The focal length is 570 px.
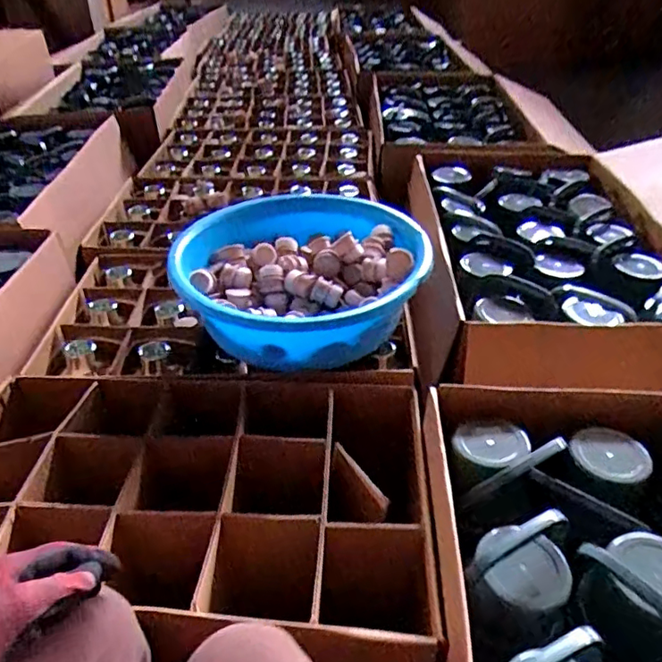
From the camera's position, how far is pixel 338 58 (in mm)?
2392

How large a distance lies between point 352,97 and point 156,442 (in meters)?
1.480

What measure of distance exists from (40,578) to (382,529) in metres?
0.352

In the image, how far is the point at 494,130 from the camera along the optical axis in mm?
1535

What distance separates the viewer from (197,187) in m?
1.322

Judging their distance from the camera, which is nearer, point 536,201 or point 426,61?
point 536,201

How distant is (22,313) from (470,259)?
0.768 metres

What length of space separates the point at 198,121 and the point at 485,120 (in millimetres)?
853

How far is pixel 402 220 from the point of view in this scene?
952 mm

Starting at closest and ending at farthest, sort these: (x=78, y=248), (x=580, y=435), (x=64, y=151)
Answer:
1. (x=580, y=435)
2. (x=78, y=248)
3. (x=64, y=151)

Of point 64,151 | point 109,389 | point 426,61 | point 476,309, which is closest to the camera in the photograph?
point 109,389

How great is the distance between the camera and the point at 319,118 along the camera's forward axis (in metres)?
1.787

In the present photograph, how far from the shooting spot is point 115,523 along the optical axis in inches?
24.58

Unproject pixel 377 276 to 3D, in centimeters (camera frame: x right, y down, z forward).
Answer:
(6.9, -8.1, 84.7)

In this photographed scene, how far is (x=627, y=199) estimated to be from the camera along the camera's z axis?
109.8cm

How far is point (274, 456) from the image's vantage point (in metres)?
0.726

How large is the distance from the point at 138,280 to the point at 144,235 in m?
0.141

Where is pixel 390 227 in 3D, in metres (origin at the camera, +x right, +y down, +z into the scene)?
(0.097, -0.169, 0.935)

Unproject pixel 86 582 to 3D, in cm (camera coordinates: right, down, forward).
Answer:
(-18.9, 19.4, 42.6)

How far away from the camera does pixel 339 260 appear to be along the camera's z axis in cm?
86.8

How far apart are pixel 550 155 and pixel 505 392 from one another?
2.701 ft

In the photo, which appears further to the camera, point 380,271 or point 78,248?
point 78,248

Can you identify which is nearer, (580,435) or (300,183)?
(580,435)
